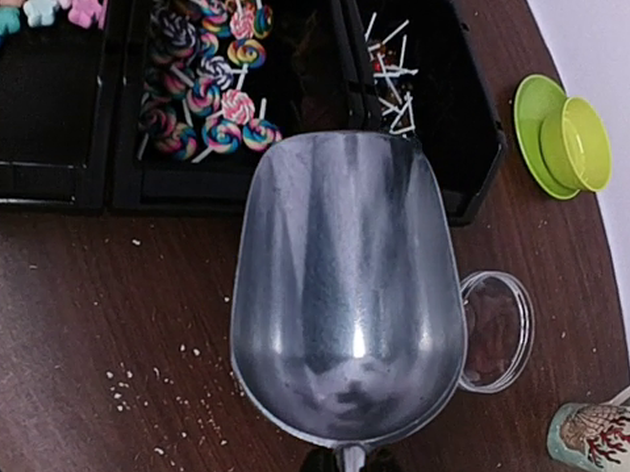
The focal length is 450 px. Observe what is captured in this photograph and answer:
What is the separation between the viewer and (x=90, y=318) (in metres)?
0.259

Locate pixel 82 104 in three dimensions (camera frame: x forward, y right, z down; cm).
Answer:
(23.7, -14.2, -7.8)

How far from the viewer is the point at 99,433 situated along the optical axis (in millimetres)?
252

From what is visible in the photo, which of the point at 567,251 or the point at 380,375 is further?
the point at 567,251

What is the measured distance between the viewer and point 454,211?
0.969ft

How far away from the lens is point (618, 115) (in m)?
0.471

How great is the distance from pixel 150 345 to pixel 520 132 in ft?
1.350

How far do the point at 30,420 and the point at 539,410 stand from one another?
0.491 metres

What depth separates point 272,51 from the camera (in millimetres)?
292

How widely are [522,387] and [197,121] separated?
410 millimetres

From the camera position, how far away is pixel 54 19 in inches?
9.05

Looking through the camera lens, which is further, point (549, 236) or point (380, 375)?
point (549, 236)

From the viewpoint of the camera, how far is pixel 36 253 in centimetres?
24.7

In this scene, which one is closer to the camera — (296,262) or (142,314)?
(296,262)

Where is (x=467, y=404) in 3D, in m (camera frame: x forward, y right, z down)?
(0.389, 0.144, 0.162)

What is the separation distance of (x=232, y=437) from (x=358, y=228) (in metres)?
0.246

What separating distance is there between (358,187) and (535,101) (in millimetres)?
457

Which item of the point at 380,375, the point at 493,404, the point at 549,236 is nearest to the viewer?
the point at 380,375

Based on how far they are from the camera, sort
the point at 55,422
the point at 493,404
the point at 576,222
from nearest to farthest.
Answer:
the point at 55,422
the point at 493,404
the point at 576,222

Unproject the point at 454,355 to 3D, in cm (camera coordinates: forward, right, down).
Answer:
(9.4, 3.1, 2.7)

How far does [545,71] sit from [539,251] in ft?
0.797

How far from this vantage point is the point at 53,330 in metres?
0.247

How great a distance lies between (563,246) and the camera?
47.7 centimetres
